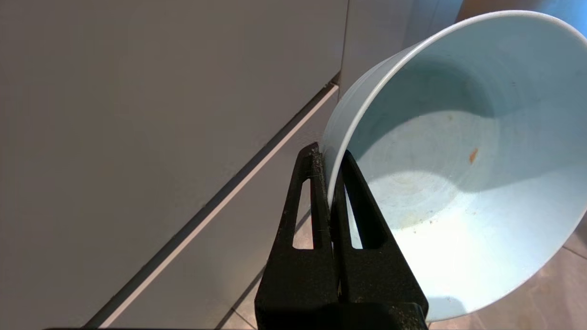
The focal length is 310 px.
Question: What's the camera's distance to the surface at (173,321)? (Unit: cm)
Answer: It's roughly 45.7 cm from the lens.

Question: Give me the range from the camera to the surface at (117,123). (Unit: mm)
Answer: Approximately 249 mm.

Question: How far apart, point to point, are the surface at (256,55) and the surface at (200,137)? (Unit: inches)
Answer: roughly 4.3 in

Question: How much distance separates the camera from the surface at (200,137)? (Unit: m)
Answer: 0.334 m from the camera.

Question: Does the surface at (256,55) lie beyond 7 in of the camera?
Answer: yes

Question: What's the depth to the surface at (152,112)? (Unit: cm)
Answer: I'd say 27.1 cm.

